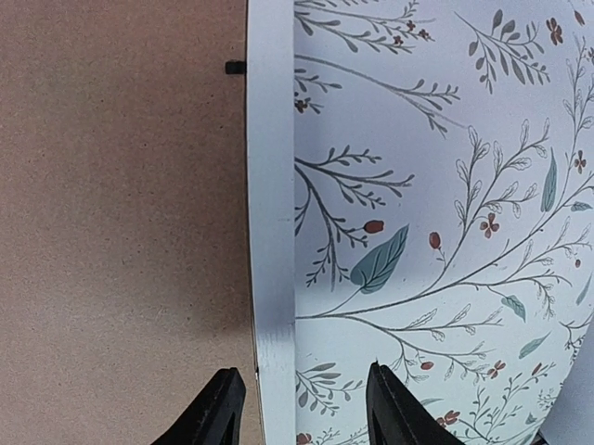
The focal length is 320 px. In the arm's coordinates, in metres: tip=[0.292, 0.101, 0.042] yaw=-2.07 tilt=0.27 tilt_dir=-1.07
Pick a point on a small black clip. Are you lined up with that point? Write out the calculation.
Small black clip: pixel (234, 67)
Going straight down, the gripper lands at: (293, 342)
Offset right in the image ~ -0.017 m
Offset up in the image ~ 0.100 m
Image right, in the arm's axes = (cos(yaw), sin(yaw)) = (cos(-2.07), sin(-2.07)) = (-0.479, -0.878)
Image up, in the arm's axes = (-sin(yaw), cos(yaw)) = (0.878, -0.479)
Move = offset right * image right + offset up * image up = -0.017 * (-0.479, -0.878) + 0.100 * (0.878, -0.479) = (0.096, -0.033) m
New position = tip + move = (0.292, 0.101) + (0.096, -0.033) = (0.388, 0.068) m
Distance to move = sqrt(0.096**2 + (-0.033)**2) = 0.102 m
Lined up (within 0.02 m)? 0.102 >= 0.02, so no
